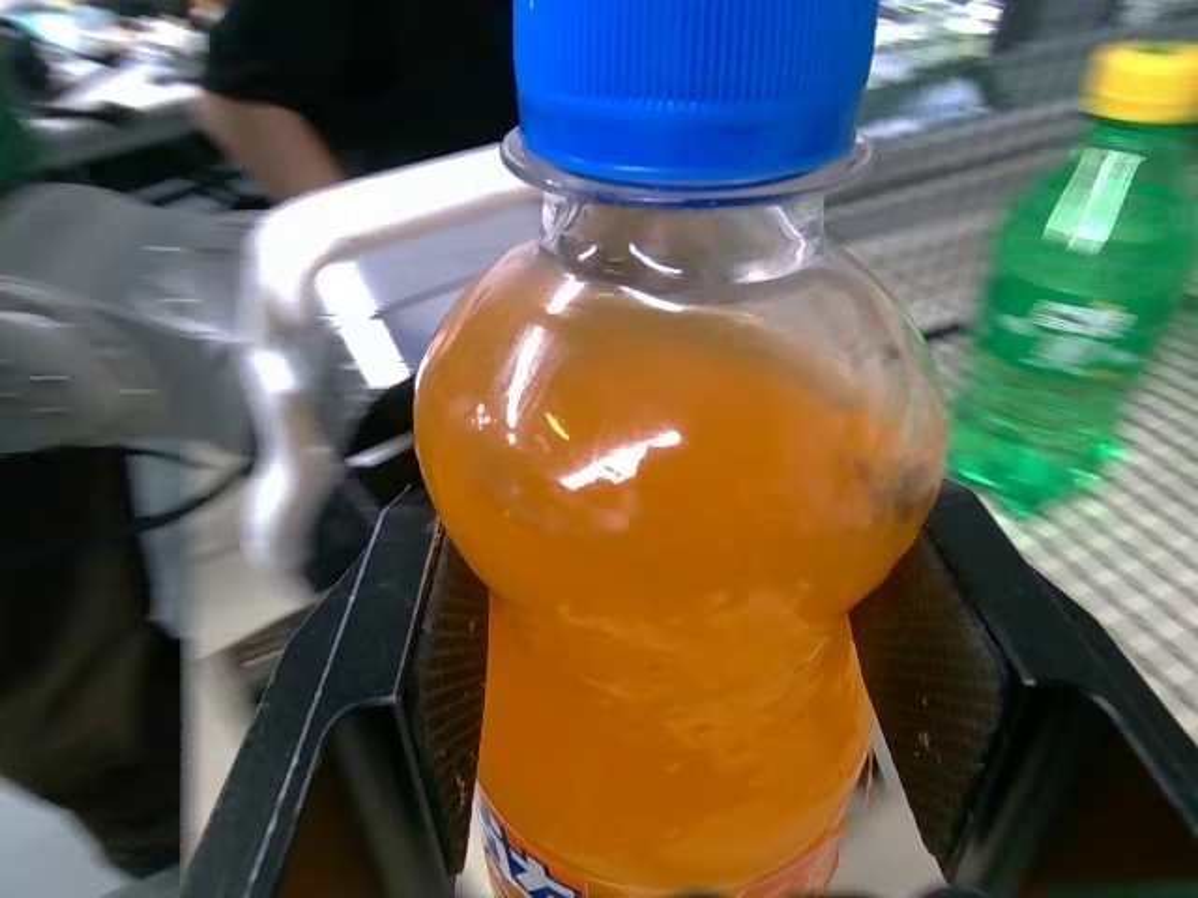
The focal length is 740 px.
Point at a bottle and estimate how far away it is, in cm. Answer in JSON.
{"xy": [684, 420], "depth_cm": 6.1}
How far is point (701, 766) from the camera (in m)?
0.081
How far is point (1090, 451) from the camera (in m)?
0.268
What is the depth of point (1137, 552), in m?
0.276
